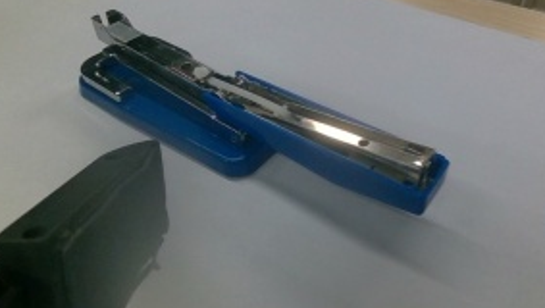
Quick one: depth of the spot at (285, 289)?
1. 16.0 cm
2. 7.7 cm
1
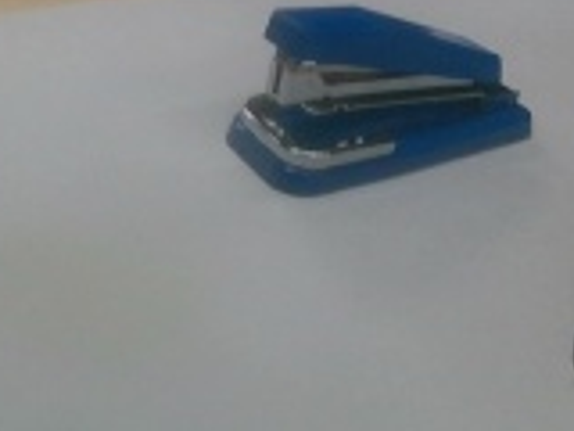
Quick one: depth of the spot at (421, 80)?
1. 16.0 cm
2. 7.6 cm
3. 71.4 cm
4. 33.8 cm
4
